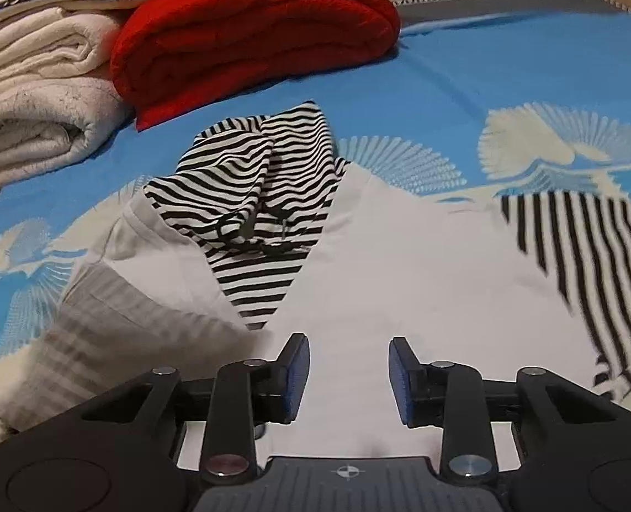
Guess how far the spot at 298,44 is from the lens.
Roughly 0.707 m from the viewpoint.

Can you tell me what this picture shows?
A black two-fingered gripper is held over a white garment with black-and-white striped parts, spread on a blue patterned sheet with folded red and whitish fabrics behind it.

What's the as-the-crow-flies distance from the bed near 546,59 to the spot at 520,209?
I'd say 0.466 m.

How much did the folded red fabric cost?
I can't tell its price from the photo.

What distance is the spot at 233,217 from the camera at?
I'd say 0.403 m.

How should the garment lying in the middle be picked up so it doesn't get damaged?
Grip the fabric gently, without yanking

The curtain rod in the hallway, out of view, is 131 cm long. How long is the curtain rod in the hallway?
The curtain rod in the hallway is 131 cm long.

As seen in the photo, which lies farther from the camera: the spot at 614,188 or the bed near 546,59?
The bed near 546,59 is further away.

